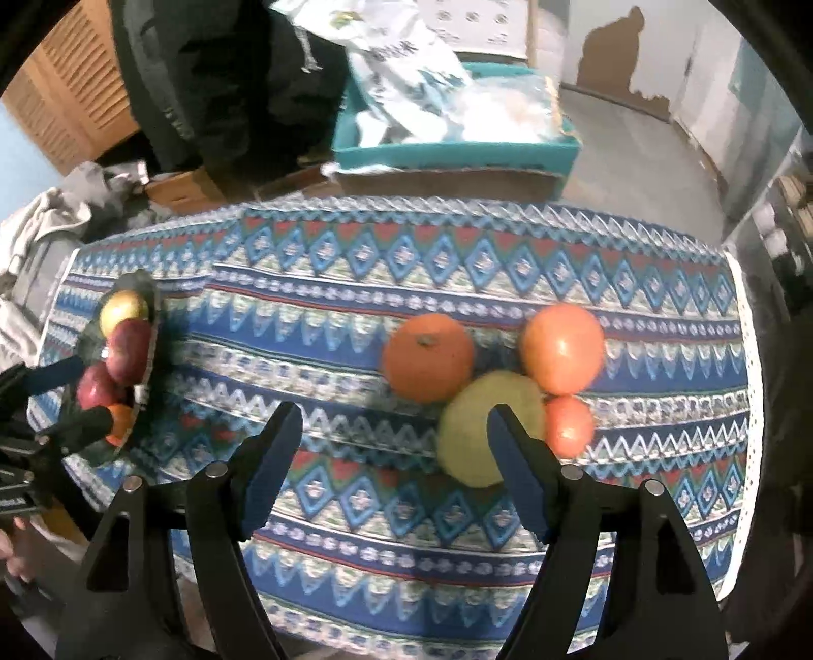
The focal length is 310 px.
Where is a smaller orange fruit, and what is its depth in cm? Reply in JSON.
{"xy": [427, 358], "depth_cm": 19.3}
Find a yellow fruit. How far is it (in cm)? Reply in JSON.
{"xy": [131, 308], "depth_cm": 26.8}
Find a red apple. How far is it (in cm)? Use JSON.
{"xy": [128, 342], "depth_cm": 22.9}
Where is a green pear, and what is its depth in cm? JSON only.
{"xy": [464, 455], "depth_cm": 17.4}
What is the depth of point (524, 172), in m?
0.374
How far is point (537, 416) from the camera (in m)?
0.167
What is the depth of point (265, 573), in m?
0.177
